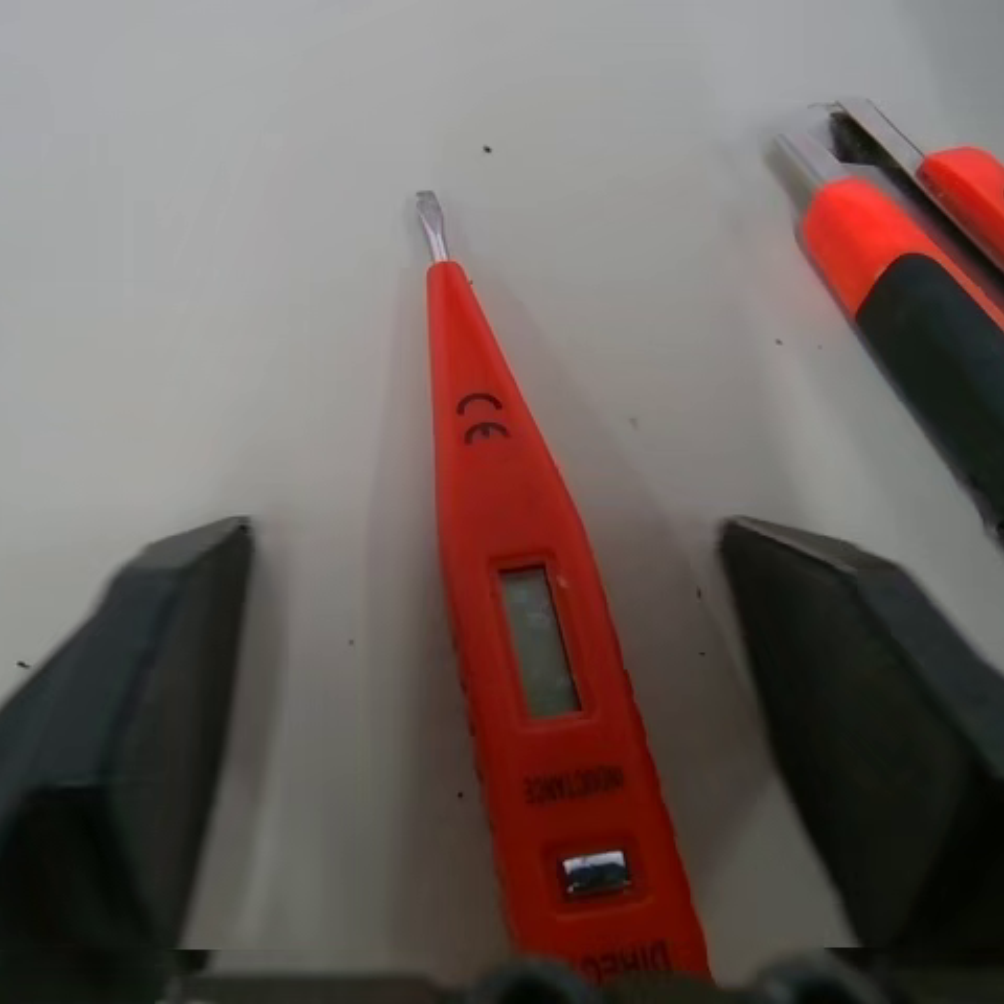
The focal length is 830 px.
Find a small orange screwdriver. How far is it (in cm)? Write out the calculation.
Pixel: (503, 565)
Edge pixels: (448, 618), (601, 575)
Apparent size = √((601 - 448)² + (618 - 575)²) = 159 px
Actual size ≈ 1.8 cm
Depth = focal length × actual size / apparent size = 830 × 1.8 / 159 = 9.4 cm
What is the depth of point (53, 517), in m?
0.108
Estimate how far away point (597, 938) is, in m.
0.076
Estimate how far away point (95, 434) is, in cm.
11.4
